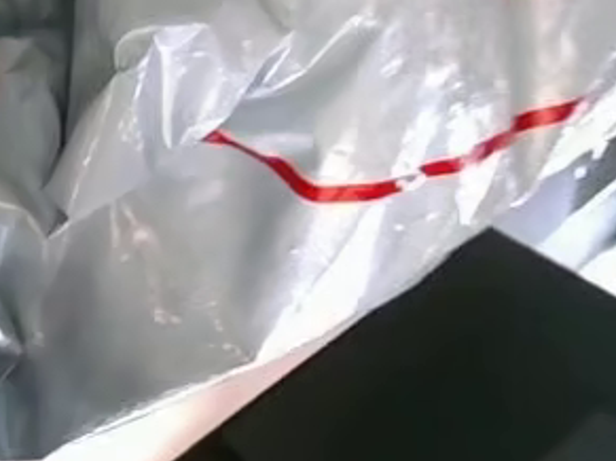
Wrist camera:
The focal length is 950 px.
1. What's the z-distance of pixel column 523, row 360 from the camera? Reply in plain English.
Roughly 32.5 centimetres from the viewpoint.
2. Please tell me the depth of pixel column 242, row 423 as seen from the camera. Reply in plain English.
Roughly 32.8 centimetres from the viewpoint.
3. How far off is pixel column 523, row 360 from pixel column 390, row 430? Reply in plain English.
5.0 centimetres or so.
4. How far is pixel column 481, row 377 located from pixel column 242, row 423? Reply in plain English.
8.2 centimetres or so.
